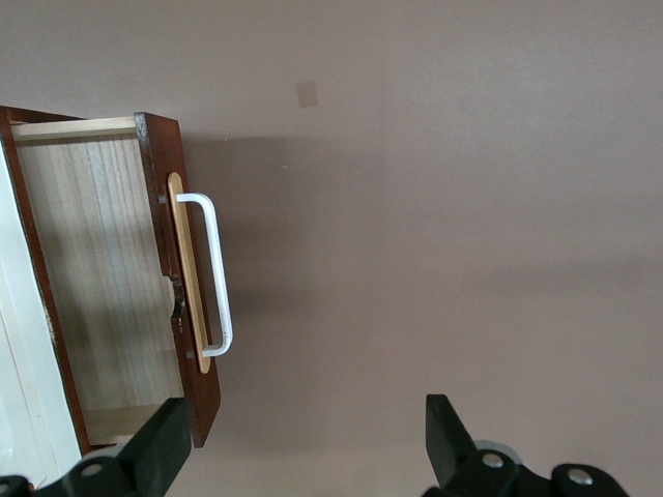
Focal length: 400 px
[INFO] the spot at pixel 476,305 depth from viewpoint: 56.8 centimeters
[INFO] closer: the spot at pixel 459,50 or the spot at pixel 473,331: the spot at pixel 459,50
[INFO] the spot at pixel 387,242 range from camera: 54.4 centimeters
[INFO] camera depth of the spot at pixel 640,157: 51.4 centimeters
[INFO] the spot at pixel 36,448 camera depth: 33.3 centimeters
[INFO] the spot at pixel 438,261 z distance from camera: 55.1 centimeters
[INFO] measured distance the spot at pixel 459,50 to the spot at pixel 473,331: 37.4 centimeters
